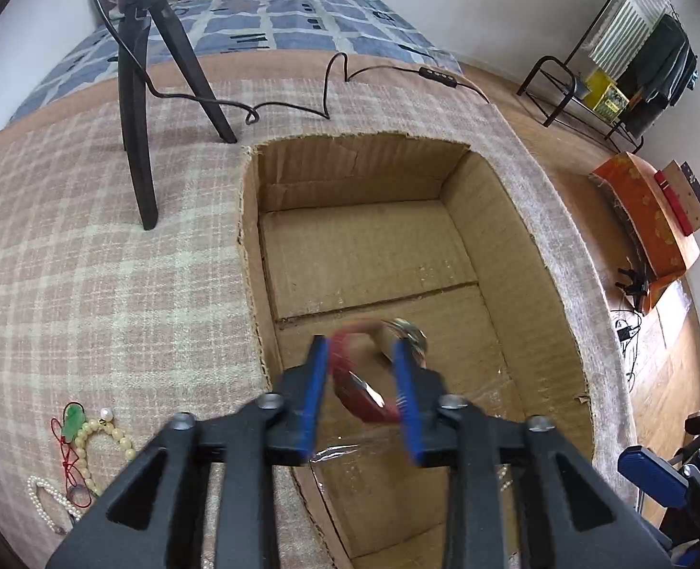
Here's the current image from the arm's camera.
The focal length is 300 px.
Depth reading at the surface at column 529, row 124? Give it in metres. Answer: 1.153
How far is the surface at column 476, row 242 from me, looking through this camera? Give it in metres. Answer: 0.212
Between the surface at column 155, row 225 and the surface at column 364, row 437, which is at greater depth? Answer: surface at column 155, row 225
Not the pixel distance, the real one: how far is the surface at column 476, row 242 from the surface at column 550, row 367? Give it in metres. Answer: 0.110
